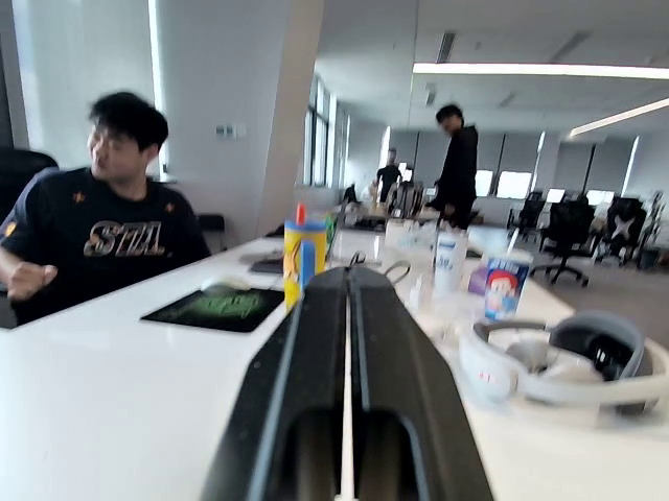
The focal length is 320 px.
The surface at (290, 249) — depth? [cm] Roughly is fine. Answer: around 60cm
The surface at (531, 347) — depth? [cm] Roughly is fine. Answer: around 52cm
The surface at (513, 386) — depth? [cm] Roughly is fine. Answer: around 42cm
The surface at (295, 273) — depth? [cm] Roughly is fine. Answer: around 61cm
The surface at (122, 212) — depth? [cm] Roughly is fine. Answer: around 100cm
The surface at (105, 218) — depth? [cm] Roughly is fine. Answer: around 97cm
